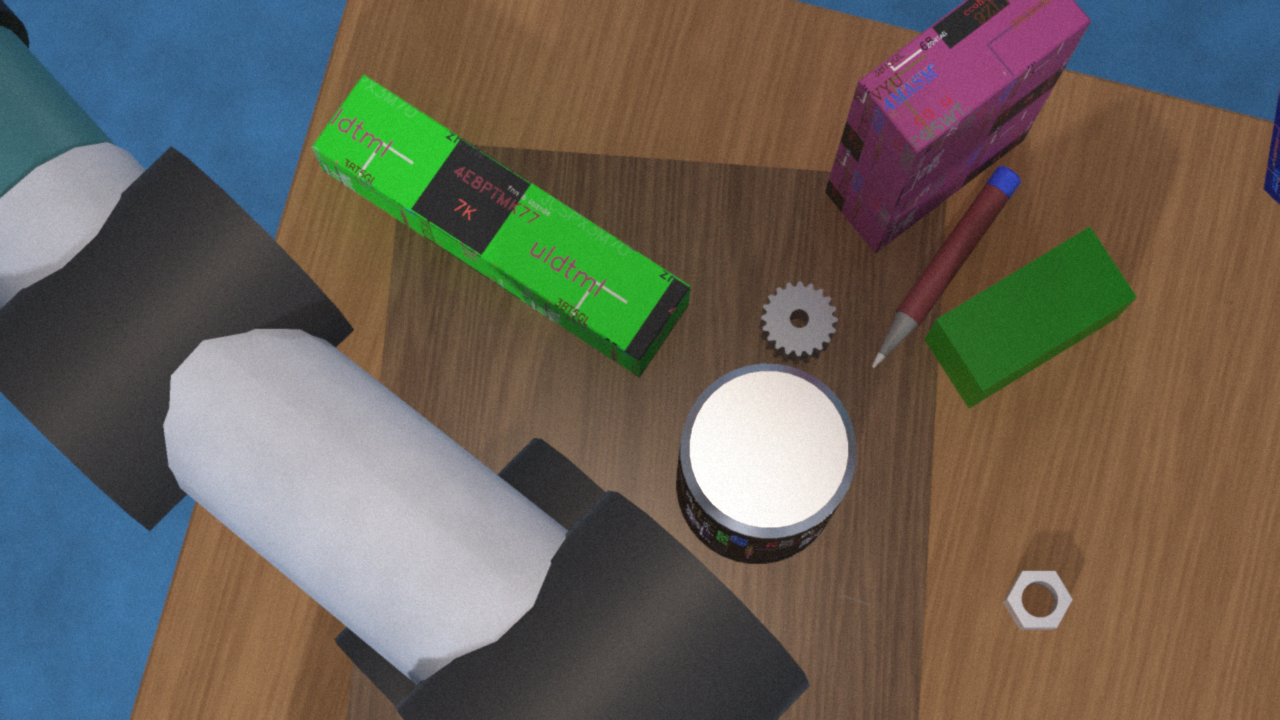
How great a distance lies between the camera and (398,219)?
1143 millimetres

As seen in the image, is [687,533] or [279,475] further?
[687,533]

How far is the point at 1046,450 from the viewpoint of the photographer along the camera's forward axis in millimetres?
1125

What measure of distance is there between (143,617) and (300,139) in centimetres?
40.0

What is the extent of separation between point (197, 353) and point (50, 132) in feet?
0.376

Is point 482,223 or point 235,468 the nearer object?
point 235,468

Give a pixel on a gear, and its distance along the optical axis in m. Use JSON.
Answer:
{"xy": [801, 309], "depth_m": 1.115}

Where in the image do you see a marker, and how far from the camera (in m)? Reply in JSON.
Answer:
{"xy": [950, 257], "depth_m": 1.128}

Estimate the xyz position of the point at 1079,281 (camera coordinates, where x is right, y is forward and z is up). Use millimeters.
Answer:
(198, 1092, 35)

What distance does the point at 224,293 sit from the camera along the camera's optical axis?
89.3 centimetres

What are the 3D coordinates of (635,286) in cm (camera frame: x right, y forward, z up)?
(-0.2, 109.6, 3.3)

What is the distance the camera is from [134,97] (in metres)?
1.960

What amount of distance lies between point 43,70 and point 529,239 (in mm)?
239

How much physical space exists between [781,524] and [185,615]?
0.950 feet

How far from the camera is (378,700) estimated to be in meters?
1.102

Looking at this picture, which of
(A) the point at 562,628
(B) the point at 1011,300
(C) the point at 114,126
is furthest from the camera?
(C) the point at 114,126

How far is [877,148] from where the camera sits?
3.339 feet

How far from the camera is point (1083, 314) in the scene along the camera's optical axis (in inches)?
42.88

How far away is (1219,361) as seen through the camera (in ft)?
3.719
